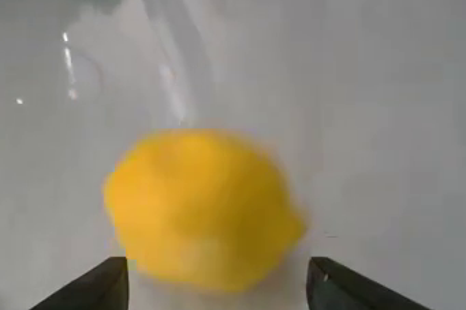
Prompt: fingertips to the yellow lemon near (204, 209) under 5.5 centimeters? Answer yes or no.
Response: yes

